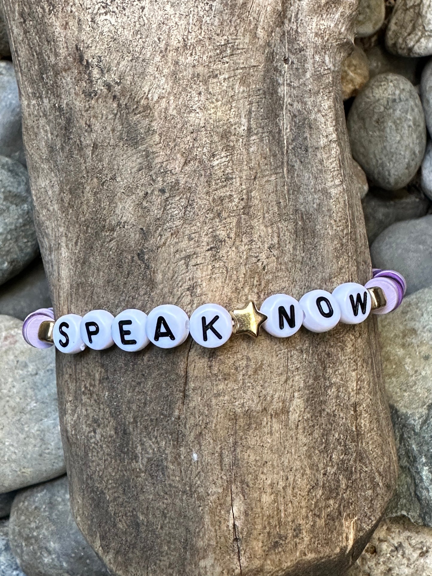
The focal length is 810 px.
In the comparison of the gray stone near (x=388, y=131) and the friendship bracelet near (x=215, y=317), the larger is the friendship bracelet.
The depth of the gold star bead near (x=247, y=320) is 12 centimetres.
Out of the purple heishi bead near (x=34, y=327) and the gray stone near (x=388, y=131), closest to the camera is the purple heishi bead.
